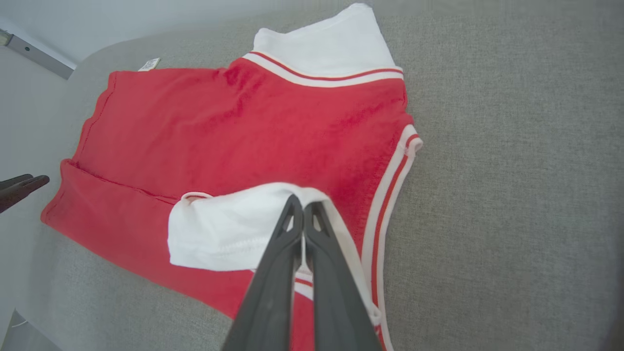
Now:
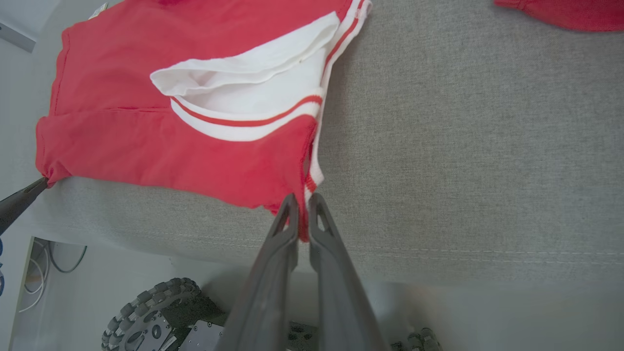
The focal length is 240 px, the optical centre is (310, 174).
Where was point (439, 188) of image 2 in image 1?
out of view
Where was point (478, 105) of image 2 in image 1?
out of view
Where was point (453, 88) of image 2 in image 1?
out of view
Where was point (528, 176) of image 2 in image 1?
out of view
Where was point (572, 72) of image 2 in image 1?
out of view
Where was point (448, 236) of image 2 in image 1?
out of view
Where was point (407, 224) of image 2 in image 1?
out of view
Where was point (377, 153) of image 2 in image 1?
out of view
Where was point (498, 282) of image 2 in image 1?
out of view
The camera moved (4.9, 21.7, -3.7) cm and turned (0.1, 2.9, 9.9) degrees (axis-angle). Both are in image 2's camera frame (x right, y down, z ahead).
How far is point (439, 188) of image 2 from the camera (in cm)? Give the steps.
Match in image 1: out of view, so can't triangulate
Depth by eye ≈ 15.4 cm
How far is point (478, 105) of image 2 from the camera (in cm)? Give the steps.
Match in image 1: out of view, so can't triangulate
Depth by eye ≈ 14.9 cm
